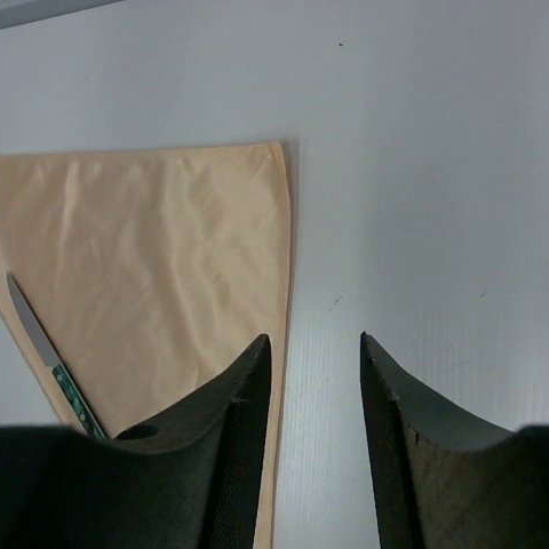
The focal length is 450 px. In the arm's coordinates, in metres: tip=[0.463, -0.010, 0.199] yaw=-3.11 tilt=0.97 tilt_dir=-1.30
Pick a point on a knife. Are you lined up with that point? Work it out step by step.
Knife: at (39, 340)
Spot straight below the gripper: (404, 319)
Error right in the picture ≈ -0.365 m
Error up in the picture ≈ -0.022 m
Picture right, in the arm's axes = (cos(yaw), sin(yaw)) = (cos(-3.11), sin(-3.11)) = (-1.000, -0.032)
Picture up, in the arm's axes = (-sin(yaw), cos(yaw)) = (0.032, -1.000)
Move = error right × picture right + error up × picture up = -0.365 × (-1.000, -0.032) + (-0.022) × (0.032, -1.000) = (0.364, 0.034) m
Target = tip + move = (0.463, -0.010) + (0.364, 0.034) = (0.827, 0.024) m
Length of the move = √(0.364² + 0.034²) = 0.366 m
Lined up (within 0.02 m)? 0.366 ≥ 0.02, so no
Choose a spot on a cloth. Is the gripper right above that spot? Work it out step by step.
Cloth: at (148, 257)
Spot straight below the gripper: (404, 319)
Error right in the picture ≈ -0.230 m
Error up in the picture ≈ 0.055 m
Picture right, in the arm's axes = (cos(yaw), sin(yaw)) = (cos(-3.11), sin(-3.11)) = (-1.000, -0.032)
Picture up, in the arm's axes = (-sin(yaw), cos(yaw)) = (0.032, -1.000)
Move = error right × picture right + error up × picture up = -0.230 × (-1.000, -0.032) + 0.055 × (0.032, -1.000) = (0.232, -0.048) m
Target = tip + move = (0.463, -0.010) + (0.232, -0.048) = (0.695, -0.058) m
Length of the move = √(0.232² + (-0.048)²) = 0.237 m
Lined up (within 0.02 m)? 0.237 ≥ 0.02, so no
